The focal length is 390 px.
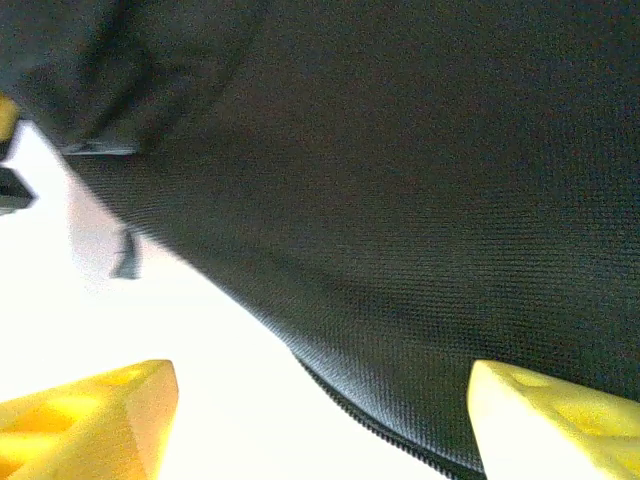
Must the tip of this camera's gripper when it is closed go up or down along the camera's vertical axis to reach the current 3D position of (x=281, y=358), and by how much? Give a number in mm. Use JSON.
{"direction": "down", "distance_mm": 32}

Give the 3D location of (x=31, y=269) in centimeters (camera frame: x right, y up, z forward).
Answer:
(-26.6, -2.9, 36.2)

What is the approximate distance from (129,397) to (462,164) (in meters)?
0.098

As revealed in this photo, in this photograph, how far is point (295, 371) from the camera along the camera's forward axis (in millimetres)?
212

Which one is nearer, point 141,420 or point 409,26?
point 141,420

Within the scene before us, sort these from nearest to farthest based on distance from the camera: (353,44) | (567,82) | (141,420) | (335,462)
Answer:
1. (141,420)
2. (567,82)
3. (353,44)
4. (335,462)

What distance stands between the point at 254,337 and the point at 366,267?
0.424ft

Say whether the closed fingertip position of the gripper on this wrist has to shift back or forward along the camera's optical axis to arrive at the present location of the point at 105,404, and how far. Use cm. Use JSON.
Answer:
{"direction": "back", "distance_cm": 2.5}

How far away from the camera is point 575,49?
0.329 feet

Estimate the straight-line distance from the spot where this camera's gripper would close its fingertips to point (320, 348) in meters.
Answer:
0.025

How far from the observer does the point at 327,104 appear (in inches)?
5.22

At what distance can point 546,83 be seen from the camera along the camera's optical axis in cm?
10.4

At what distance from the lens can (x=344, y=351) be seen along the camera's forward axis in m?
0.114

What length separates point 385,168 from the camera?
12.0cm

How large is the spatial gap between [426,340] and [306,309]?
3.6 centimetres

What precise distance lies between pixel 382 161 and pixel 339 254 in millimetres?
32

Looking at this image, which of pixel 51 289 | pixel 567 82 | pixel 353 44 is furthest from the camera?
pixel 51 289

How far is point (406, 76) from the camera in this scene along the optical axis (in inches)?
4.81

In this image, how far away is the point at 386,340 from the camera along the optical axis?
0.109 m

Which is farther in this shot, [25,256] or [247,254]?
[25,256]

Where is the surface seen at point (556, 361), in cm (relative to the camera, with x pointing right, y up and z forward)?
(5.6, -2.9, 9.1)

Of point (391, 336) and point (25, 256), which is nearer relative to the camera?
point (391, 336)

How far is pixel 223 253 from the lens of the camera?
13.5 cm

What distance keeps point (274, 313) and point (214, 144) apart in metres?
0.066

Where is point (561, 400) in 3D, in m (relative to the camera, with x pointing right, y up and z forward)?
(0.045, -0.030, 0.071)

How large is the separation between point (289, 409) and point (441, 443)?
0.133m

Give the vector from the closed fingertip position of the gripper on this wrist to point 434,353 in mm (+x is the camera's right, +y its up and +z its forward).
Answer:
(30, 4, 10)
